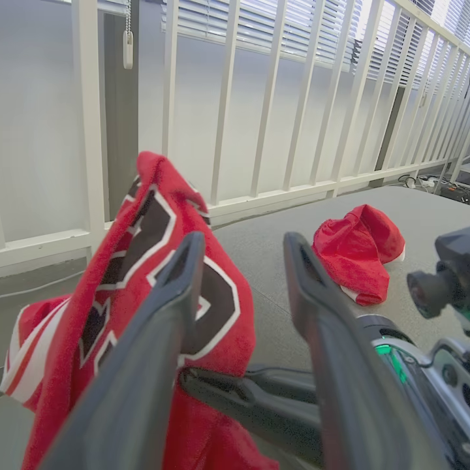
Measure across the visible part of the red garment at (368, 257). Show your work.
Physical size ≈ 12.8 cm
Edges: (332, 219), (388, 278)
Apparent size = √((388 − 332)² + (278 − 219)²) = 81 px
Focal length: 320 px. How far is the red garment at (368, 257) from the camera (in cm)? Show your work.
Distance = focal length × physical size ÷ apparent size = 320 × 12.8 ÷ 81 = 50.6 cm
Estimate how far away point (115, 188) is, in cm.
100.1
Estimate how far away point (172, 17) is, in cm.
75.7
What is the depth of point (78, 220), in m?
1.00
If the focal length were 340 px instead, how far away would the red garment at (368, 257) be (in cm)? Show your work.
Distance = focal length × physical size ÷ apparent size = 340 × 12.8 ÷ 81 = 53.7 cm
